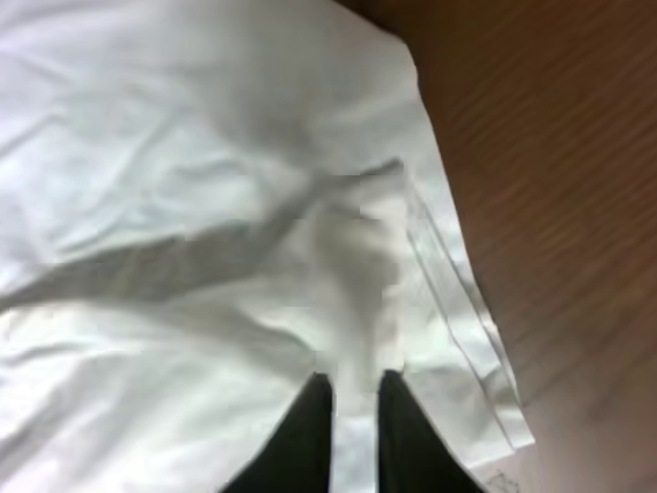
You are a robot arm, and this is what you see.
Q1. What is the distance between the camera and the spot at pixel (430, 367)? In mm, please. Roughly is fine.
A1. Around 175 mm

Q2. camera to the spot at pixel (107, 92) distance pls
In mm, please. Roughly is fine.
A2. Around 166 mm

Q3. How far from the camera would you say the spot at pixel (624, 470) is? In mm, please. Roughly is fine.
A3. Around 177 mm

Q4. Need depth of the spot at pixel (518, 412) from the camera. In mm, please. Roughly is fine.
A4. Around 176 mm

